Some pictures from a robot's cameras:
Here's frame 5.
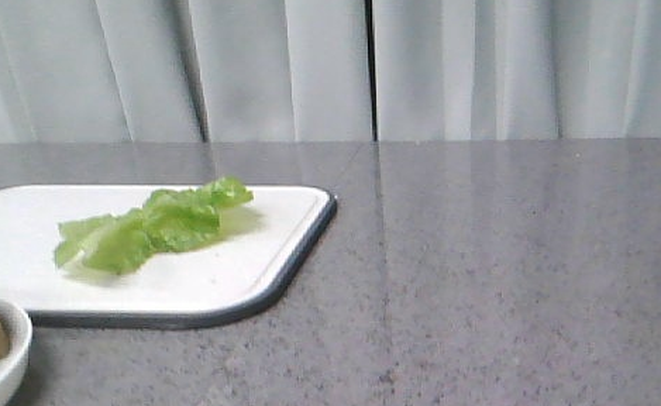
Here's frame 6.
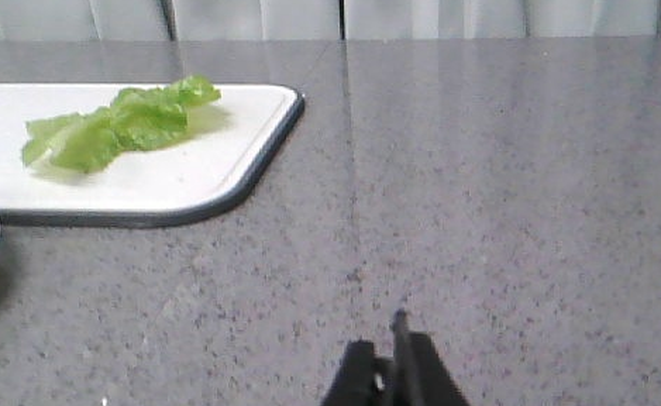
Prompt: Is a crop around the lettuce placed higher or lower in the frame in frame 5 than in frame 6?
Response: lower

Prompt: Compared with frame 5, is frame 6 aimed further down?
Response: yes

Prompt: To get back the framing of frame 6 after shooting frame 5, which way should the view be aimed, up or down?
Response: down

